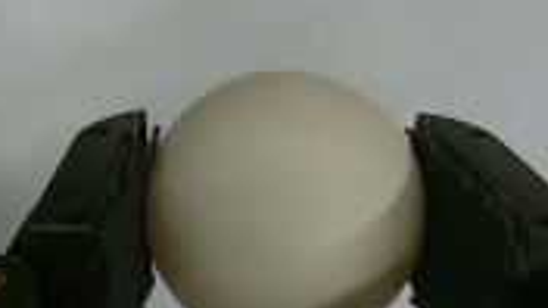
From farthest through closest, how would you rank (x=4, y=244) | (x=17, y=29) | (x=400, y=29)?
(x=400, y=29)
(x=17, y=29)
(x=4, y=244)

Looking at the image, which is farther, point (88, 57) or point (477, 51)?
point (477, 51)

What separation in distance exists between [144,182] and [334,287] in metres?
0.030

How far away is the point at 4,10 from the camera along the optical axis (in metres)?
0.269

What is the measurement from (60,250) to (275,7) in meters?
0.226

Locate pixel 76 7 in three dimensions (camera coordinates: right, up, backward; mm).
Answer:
(-82, 61, -273)

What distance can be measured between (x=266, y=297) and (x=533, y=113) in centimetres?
23.0

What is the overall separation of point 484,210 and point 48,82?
21.8 centimetres

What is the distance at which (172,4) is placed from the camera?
279mm

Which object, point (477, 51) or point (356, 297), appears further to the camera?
point (477, 51)

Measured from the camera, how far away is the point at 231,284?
0.085 metres

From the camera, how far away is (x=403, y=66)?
0.932 ft

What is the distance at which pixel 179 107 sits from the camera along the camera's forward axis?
0.266 metres

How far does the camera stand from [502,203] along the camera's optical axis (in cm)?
7.7

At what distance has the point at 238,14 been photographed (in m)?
0.282

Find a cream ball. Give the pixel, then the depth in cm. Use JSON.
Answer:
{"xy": [281, 219], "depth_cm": 8.4}

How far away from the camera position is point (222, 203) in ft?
0.276

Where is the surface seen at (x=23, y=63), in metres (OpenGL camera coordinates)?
(-0.101, 0.036, -0.263)
